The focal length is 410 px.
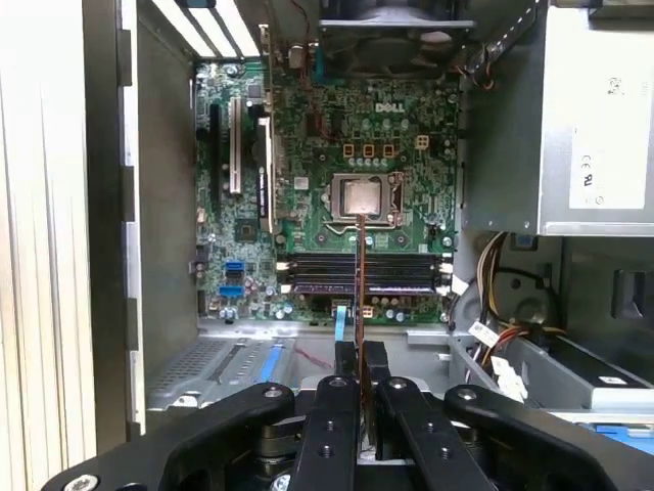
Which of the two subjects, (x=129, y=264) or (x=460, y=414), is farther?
(x=129, y=264)

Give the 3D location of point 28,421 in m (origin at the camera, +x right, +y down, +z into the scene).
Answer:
(-0.320, 0.184, 0.427)

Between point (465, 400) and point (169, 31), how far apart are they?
338mm

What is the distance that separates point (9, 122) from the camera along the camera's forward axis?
0.396 meters

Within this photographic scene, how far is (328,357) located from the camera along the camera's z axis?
408 millimetres

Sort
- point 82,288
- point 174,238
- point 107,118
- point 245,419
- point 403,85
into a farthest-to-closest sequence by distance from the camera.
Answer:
1. point 82,288
2. point 403,85
3. point 174,238
4. point 107,118
5. point 245,419

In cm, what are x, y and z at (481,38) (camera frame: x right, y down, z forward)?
(11.4, -15.7, 29.6)

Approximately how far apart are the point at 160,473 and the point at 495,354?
357mm

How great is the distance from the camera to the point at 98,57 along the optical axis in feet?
0.731

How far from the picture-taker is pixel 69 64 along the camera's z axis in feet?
1.274

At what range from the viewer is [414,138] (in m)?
0.374

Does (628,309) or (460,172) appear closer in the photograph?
(628,309)

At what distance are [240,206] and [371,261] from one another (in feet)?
0.441

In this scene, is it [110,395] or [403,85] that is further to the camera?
[403,85]

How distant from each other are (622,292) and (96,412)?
12.78 inches

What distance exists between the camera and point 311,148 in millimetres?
379

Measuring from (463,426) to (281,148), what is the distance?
0.892ft

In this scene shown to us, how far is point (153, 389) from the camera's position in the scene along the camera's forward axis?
0.278 metres

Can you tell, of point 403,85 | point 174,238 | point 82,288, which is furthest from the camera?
point 82,288

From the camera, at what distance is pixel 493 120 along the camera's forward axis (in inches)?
12.16

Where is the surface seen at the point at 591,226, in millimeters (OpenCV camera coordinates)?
(155, -14, 235)

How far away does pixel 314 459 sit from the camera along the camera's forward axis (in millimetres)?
77

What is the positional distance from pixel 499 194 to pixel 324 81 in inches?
7.41
